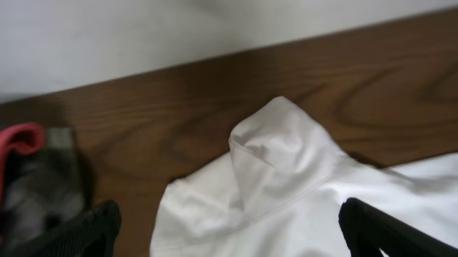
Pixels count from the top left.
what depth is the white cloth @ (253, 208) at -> 24.9 cm
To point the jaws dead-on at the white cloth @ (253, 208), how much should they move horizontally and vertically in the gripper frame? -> Right 2.5 cm; down 11.4 cm
